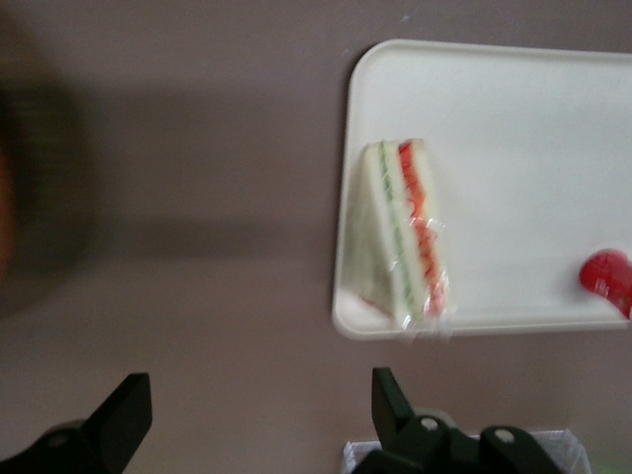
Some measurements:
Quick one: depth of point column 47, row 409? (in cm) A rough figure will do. 39
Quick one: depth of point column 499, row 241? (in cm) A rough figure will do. 36
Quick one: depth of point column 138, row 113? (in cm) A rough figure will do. 28
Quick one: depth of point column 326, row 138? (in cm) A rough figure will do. 31
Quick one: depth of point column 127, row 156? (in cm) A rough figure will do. 30
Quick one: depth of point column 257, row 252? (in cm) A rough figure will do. 34
